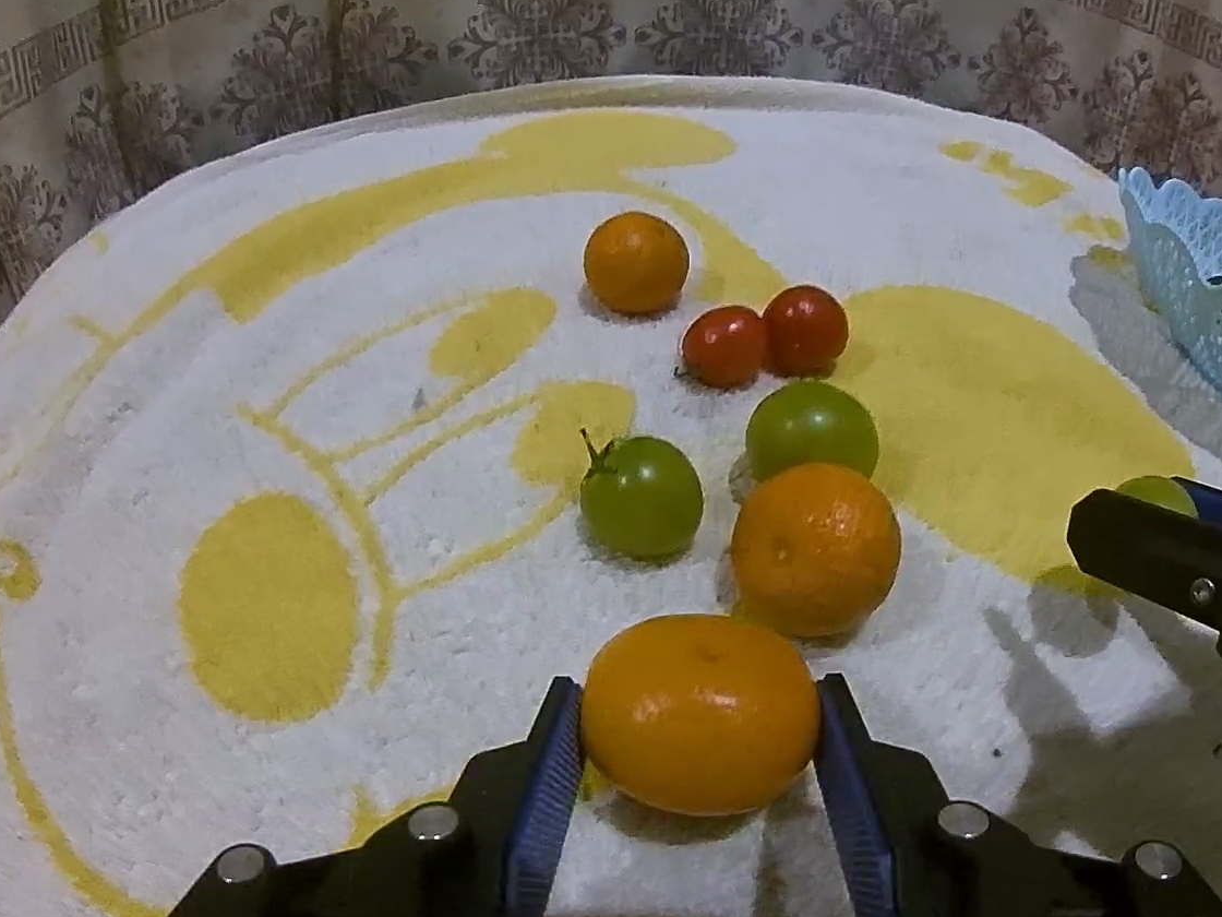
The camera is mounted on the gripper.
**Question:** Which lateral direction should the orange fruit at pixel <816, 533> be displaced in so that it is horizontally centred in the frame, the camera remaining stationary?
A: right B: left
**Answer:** B: left

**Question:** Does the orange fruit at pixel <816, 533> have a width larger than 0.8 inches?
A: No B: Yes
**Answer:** B: Yes

